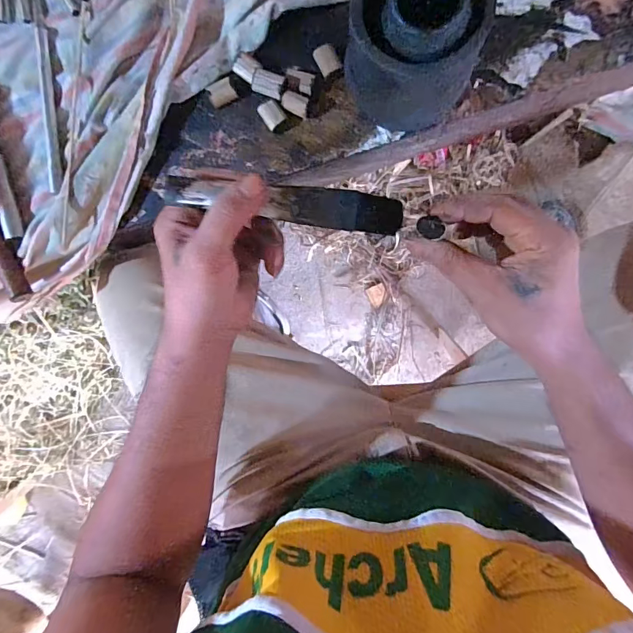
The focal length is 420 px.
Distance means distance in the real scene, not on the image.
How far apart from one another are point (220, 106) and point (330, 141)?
0.370 feet

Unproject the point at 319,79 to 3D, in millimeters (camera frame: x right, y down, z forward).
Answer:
(2, -227, 386)

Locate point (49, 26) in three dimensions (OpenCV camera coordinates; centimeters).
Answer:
(-27.3, -29.8, 40.7)

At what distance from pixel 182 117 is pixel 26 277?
0.232 m

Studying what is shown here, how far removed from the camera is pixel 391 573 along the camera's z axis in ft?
0.887

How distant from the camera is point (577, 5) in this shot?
0.365 m

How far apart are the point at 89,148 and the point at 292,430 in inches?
14.22

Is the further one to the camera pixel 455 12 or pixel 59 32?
pixel 59 32

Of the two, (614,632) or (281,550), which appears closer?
(614,632)

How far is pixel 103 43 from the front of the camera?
39.8cm

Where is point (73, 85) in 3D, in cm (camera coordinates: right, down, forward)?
(-24.7, -23.5, 40.7)

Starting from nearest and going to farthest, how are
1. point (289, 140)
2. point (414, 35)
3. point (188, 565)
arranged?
point (414, 35)
point (188, 565)
point (289, 140)

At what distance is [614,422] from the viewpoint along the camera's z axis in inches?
11.16

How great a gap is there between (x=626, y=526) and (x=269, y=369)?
0.339 meters

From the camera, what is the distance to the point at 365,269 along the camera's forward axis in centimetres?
91.9

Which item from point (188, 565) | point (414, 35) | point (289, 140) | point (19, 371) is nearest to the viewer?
point (414, 35)

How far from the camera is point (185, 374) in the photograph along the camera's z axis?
0.967 feet

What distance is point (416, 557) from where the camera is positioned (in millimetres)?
271

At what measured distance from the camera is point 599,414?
285 millimetres

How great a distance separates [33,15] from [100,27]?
0.079 metres

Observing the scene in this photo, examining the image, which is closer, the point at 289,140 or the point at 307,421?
the point at 289,140

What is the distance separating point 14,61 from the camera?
409 millimetres

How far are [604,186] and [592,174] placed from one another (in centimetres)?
3.2
